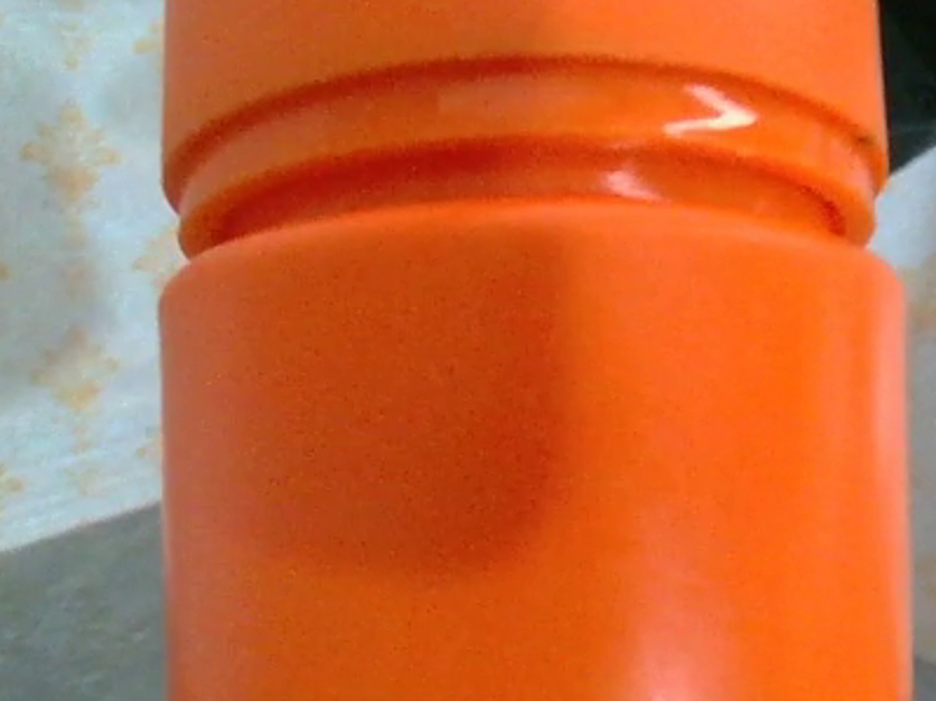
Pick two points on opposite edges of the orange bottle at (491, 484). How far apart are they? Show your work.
Actual span ≈ 4.8 cm
Edges: (166, 488), (901, 481)
Span in pixels = √((901 - 166)² + (488 - 481)²) = 735 px
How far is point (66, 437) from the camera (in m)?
0.558
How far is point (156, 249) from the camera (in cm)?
57.6
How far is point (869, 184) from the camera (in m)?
0.063
